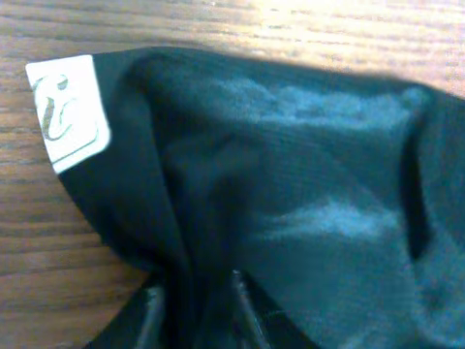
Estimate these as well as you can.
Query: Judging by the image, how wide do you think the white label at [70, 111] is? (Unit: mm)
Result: Approximately 20 mm
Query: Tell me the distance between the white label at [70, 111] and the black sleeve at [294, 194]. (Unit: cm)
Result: Approximately 7.8 cm
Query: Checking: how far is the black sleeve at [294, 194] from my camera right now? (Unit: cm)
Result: Approximately 10.8 cm
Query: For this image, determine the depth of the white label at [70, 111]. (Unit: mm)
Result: Approximately 97 mm
